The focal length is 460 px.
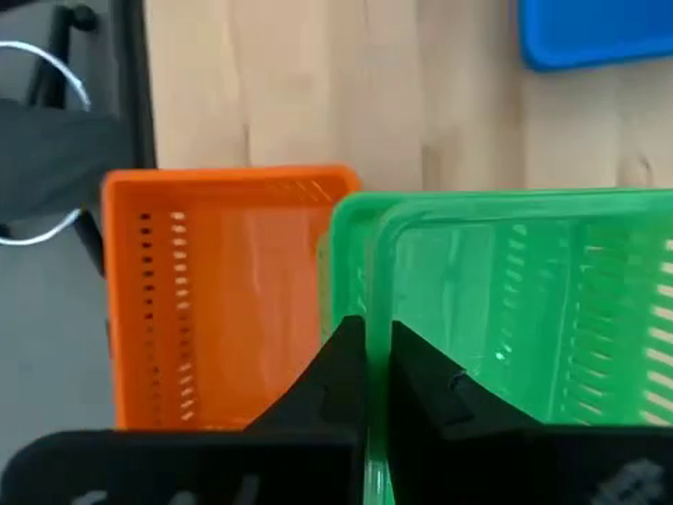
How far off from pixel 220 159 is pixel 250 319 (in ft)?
0.29

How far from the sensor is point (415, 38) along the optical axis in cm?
22.5

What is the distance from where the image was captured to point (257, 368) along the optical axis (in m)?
0.25

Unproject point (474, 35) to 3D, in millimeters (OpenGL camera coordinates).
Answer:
(67, 105, -220)

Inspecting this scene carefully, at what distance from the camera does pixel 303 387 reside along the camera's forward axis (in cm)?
6.9

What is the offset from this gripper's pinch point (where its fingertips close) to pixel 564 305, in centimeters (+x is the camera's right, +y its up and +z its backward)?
(7.4, 0.0, -5.7)

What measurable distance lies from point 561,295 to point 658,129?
10.8 centimetres

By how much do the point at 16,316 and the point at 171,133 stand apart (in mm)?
1051

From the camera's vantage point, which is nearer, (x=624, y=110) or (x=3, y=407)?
(x=624, y=110)

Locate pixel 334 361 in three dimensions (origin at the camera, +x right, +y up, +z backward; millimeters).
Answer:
(0, -19, -79)

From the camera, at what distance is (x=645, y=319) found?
0.484 ft

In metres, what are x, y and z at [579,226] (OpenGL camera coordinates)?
(0.086, 0.009, -0.161)

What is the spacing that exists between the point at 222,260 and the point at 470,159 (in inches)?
5.43

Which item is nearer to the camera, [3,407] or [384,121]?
[384,121]

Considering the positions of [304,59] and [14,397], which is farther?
[14,397]

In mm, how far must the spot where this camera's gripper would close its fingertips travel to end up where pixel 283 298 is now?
138

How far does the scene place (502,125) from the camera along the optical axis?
22.2cm

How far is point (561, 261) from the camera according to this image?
16.5 centimetres

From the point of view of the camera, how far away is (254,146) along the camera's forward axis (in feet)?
0.80

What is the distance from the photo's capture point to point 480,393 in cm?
6.7

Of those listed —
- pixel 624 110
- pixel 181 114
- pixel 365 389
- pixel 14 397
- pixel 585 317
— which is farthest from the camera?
pixel 14 397

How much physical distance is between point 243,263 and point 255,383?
2.65 inches

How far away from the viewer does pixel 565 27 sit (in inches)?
8.27

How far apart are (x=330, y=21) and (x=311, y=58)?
0.065 ft

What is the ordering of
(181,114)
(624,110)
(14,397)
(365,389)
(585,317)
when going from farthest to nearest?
(14,397)
(181,114)
(624,110)
(585,317)
(365,389)

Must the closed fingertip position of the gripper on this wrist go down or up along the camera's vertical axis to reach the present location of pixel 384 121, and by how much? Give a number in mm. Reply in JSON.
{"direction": "up", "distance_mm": 86}

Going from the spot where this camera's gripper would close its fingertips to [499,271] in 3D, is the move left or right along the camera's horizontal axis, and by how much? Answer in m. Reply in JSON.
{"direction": "right", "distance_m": 0.049}
